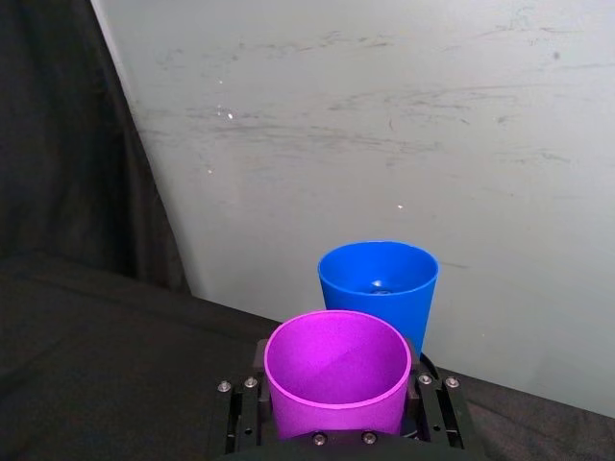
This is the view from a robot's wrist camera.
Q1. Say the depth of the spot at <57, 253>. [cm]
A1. Its depth is about 72.7 cm.

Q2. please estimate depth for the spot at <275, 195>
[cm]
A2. About 73.0 cm from the camera.

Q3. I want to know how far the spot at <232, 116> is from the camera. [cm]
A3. About 70.0 cm.

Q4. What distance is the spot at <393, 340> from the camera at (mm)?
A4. Roughly 148 mm.

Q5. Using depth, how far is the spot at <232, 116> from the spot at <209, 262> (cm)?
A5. ~38.7 cm

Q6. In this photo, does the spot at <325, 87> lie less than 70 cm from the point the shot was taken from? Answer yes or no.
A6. yes

